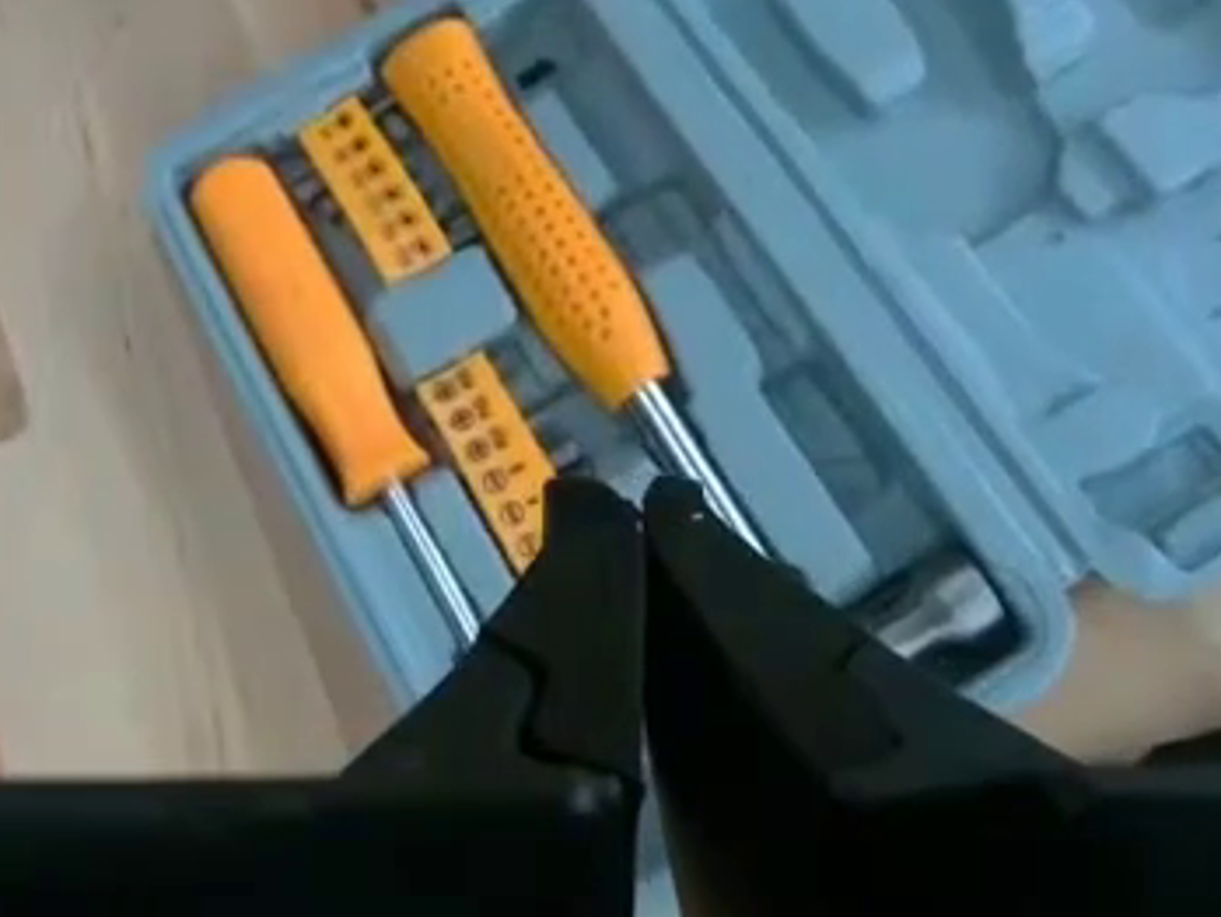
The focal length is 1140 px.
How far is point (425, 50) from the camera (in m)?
0.263
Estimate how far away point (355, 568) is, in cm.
23.2
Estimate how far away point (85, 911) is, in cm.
3.4
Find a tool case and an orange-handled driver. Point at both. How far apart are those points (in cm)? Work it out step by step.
Tool case: at (1089, 243), depth ≈ 24.3 cm
Orange-handled driver: at (281, 285), depth ≈ 25.1 cm
Offset in the image plane ≈ 17.6 cm
Depth offset = 25.1 − 24.3 = 0.8 cm
Total distance = √(offset in the image plane² + depth offset²) = √(17.6² + 0.8²) = 17.6 cm
